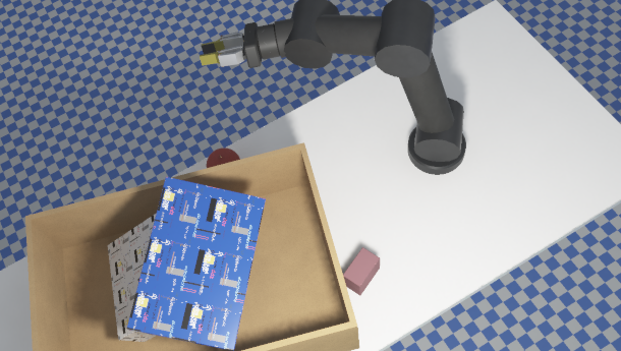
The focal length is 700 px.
Question: Work out how far the box @ (198, 265) is from the camera's viewpoint. [cm] Answer in JSON.
Answer: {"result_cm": 131}

Question: Need depth of the block @ (361, 271) from the camera. [cm] Answer in JSON.
Answer: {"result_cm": 143}

Question: Is the camera closer to the spot at (11, 162) than to the spot at (196, 266)? Answer in JSON.
Answer: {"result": false}

Question: Please report the distance between the lens and the spot at (45, 293). [cm] Answer in JSON.
Answer: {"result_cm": 140}

Question: How far apart are the box @ (198, 265) and the block @ (361, 271) in real space, point to point, in cm? Answer in JSON.
Answer: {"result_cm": 34}

Question: Which sits further from the lens, the spot at (420, 162) or the spot at (56, 166)? Answer in JSON.
Answer: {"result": "spot at (56, 166)"}

Question: Find the distance between the spot at (305, 326) and the camera. [cm] Answer in JSON.
Answer: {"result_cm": 145}

Question: i need the depth for the spot at (185, 317)
[cm] Answer in JSON.
Answer: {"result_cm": 128}

